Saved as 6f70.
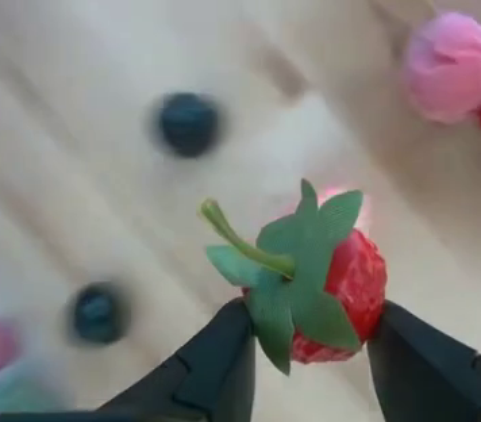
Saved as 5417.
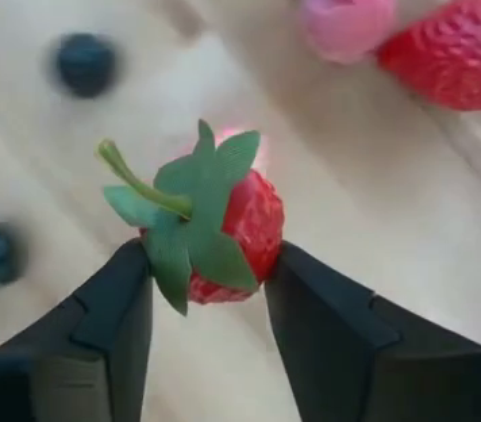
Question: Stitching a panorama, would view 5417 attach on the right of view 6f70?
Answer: Yes

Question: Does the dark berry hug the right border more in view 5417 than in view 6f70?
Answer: No

